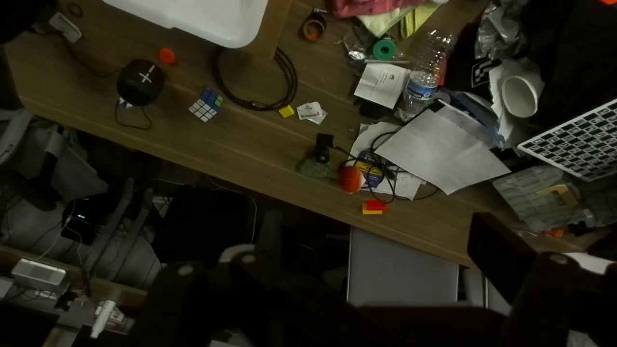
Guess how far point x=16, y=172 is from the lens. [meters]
1.36 metres
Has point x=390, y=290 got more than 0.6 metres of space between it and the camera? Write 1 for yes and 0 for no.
1
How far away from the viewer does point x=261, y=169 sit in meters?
1.14 metres
